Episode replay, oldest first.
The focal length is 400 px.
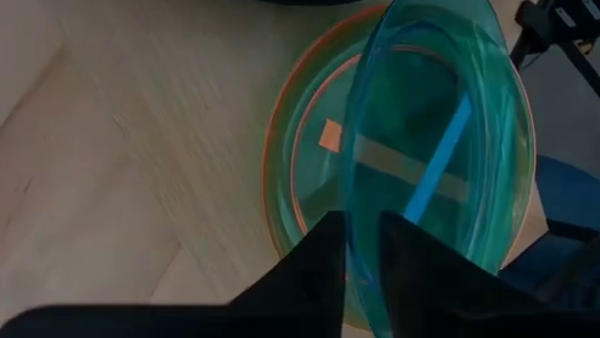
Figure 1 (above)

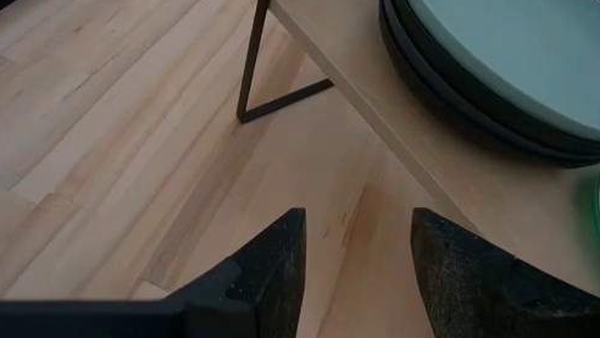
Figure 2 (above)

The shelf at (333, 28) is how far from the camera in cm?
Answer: 26.9
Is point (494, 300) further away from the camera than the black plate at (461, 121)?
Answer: no
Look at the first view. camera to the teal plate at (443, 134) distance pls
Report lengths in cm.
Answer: 19.0
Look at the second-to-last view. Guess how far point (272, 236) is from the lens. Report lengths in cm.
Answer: 17.5
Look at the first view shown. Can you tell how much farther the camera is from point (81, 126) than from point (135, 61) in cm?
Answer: 12.9
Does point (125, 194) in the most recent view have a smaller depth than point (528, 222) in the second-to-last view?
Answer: no
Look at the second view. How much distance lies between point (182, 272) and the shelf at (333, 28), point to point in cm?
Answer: 21.3
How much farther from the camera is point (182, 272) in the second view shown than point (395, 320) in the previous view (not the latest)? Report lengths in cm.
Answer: 22.6
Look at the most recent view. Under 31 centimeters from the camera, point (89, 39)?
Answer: no
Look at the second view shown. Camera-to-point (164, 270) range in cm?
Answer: 30.9
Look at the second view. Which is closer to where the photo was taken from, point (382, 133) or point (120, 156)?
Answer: point (382, 133)
